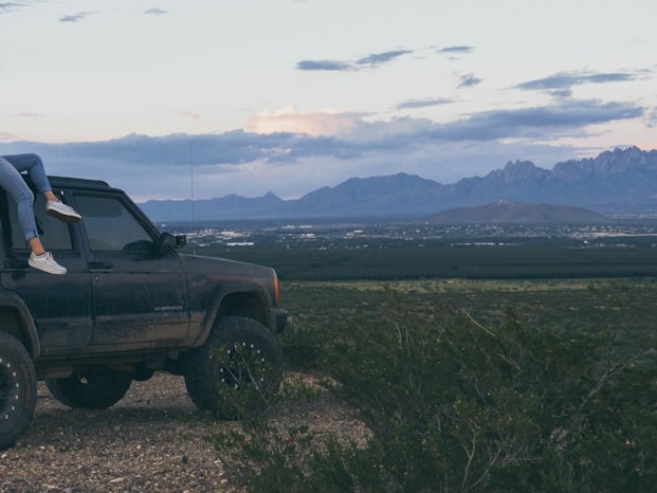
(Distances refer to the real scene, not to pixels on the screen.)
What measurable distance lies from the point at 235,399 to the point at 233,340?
11.1 ft

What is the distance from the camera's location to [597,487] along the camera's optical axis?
21.1 ft

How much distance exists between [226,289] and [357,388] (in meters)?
3.14

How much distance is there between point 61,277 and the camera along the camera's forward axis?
944 centimetres

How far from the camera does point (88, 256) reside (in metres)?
9.75

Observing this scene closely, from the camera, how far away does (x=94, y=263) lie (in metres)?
9.77

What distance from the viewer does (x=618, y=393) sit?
7.25 meters

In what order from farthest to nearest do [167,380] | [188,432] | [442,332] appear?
[167,380], [188,432], [442,332]

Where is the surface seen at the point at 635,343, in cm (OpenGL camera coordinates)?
(693, -218, -2523)

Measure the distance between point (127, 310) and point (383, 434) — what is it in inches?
133

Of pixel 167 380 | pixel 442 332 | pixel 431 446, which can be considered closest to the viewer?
pixel 431 446

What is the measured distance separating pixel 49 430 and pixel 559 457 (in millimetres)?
5282

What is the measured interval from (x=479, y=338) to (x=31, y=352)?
406cm

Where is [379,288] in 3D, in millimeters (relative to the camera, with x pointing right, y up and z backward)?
(3417, -2835, -74238)

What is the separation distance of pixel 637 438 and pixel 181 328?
5028 millimetres

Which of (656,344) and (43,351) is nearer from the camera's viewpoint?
(656,344)

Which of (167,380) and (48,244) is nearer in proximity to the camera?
(48,244)

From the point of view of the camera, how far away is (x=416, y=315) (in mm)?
8742

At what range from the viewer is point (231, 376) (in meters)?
10.9

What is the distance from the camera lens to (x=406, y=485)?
701 cm

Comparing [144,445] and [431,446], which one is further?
[144,445]

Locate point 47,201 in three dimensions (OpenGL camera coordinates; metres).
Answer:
(-2.45, 0.39, -9.26)

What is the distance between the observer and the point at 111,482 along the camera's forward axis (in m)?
7.92
